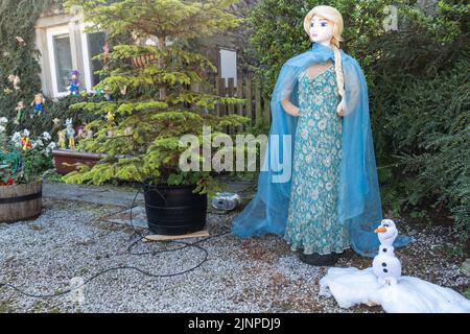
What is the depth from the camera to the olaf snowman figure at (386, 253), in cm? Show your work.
Edge pixels: (382, 219), (388, 280)
Actual size parallel to the image plane ≈ 33.2 cm
Apparent size = √((388 - 382)² + (280 - 219)²) = 61 px
Focal length ≈ 400 px
Distance = focal length × actual size / apparent size = 400 × 33.2 / 61 = 217.7 cm
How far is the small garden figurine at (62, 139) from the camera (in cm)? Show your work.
Edge pixels: (61, 129), (62, 148)
Actual size parallel to the image plane ≈ 29.7 cm
Apparent size = √((62 - 61)² + (148 - 129)²) = 19 px
Distance = focal length × actual size / apparent size = 400 × 29.7 / 19 = 625.3 cm
